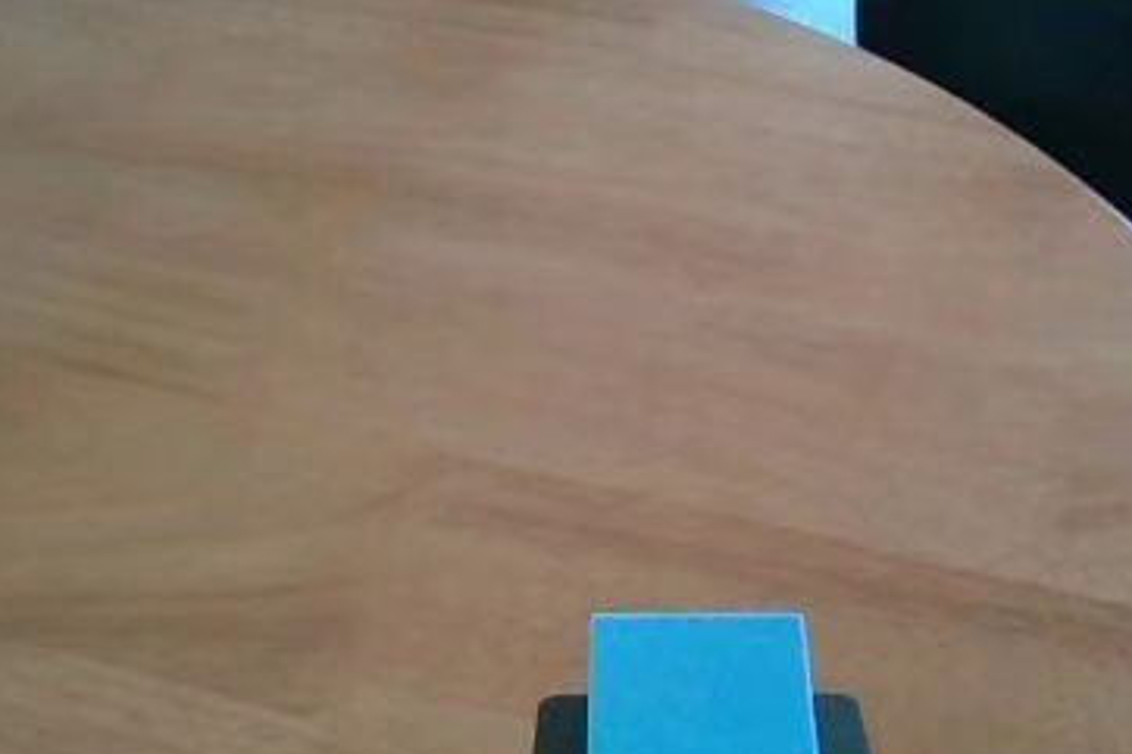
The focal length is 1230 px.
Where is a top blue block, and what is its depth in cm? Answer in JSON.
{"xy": [705, 733], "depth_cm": 16.0}
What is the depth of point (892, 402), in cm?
31.7
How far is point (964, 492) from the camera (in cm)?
29.8
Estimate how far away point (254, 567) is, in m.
0.285
